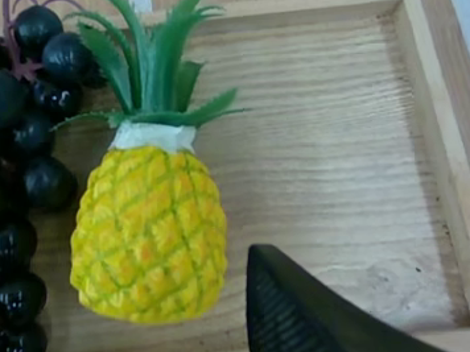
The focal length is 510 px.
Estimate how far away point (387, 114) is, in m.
0.236
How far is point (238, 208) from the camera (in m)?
0.227
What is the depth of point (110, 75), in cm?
20.2
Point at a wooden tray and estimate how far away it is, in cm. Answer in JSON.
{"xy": [345, 169], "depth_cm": 22.9}
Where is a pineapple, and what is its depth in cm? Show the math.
Position in the image: (148, 241)
Edges: (151, 323), (155, 28)
Apparent span = sqrt((155 - 151)^2 + (323 - 28)^2) = 295 px
Real span: about 10.4 cm
Depth = focal length * real span / apparent span = 510 * 10.4 / 295 = 18.0 cm
